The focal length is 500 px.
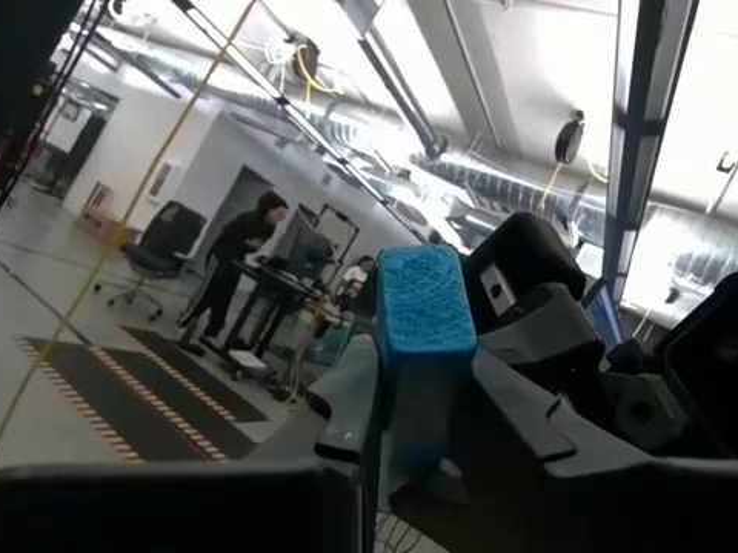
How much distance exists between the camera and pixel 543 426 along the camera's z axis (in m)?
0.067

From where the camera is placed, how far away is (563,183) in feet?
13.306

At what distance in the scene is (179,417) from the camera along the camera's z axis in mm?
2917

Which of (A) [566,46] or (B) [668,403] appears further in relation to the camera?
(A) [566,46]

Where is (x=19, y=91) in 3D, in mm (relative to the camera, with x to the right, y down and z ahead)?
(-785, -416, 1122)

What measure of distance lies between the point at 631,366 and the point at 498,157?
4487 millimetres

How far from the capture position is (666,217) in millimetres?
3712

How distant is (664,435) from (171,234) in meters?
4.898

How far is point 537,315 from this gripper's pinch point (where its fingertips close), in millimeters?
69

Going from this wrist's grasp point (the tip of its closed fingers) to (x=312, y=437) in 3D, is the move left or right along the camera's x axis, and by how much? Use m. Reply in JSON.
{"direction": "left", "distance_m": 0.019}

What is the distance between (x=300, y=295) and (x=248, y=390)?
89.4cm

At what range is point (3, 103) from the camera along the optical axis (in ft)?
3.652

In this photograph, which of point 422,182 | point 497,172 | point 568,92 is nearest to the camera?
point 568,92

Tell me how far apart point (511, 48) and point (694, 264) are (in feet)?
6.772

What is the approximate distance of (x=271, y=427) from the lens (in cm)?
346.0

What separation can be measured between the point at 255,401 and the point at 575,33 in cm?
327.4

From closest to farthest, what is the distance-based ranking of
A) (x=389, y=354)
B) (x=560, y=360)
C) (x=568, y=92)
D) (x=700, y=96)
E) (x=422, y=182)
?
1. (x=389, y=354)
2. (x=560, y=360)
3. (x=700, y=96)
4. (x=568, y=92)
5. (x=422, y=182)

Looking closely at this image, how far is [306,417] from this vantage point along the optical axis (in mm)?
69

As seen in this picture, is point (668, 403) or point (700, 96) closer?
point (668, 403)

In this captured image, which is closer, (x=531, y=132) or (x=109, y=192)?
(x=531, y=132)

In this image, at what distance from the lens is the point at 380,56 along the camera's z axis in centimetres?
360.9

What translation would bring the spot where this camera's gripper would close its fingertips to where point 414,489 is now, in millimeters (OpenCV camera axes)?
(-2, 26, -3)

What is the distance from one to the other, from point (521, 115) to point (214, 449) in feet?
10.480

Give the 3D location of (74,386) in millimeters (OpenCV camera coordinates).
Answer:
(-1564, 584, 2646)

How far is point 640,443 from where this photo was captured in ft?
0.506

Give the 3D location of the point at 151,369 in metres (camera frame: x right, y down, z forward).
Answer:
(-1.472, 0.630, 3.377)

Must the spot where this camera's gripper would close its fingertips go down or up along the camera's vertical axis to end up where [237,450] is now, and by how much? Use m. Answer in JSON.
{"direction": "down", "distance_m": 0.992}
